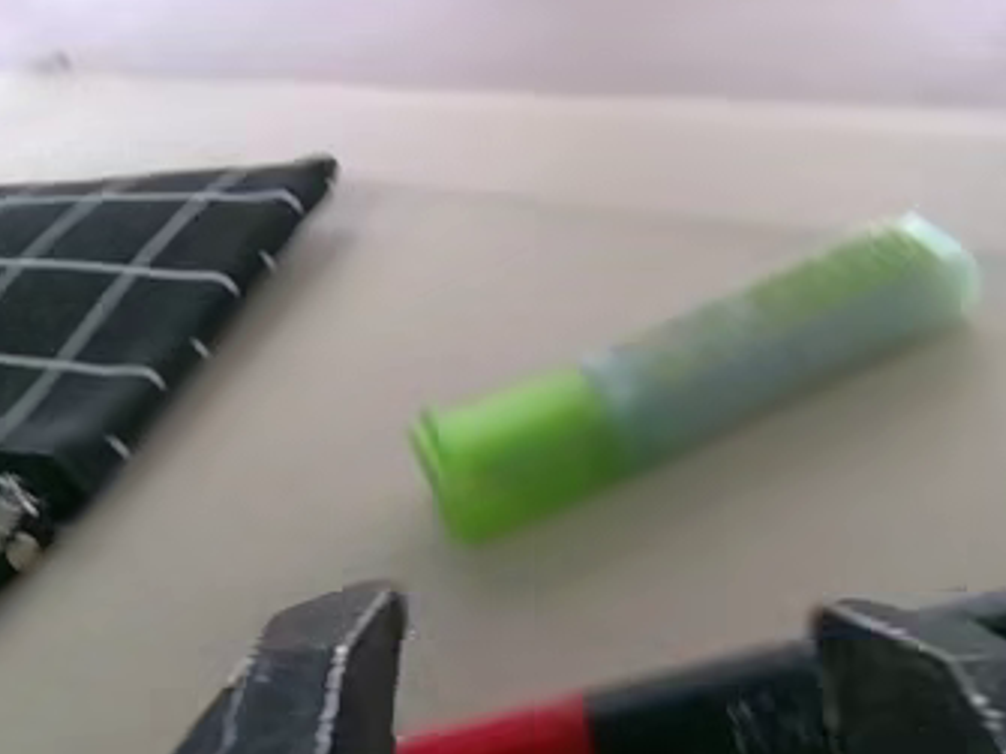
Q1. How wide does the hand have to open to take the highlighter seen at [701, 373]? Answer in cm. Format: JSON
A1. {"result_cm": 2.3}

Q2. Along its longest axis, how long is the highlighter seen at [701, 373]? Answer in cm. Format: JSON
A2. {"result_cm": 10.7}

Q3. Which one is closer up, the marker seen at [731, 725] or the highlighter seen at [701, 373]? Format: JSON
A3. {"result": "marker"}

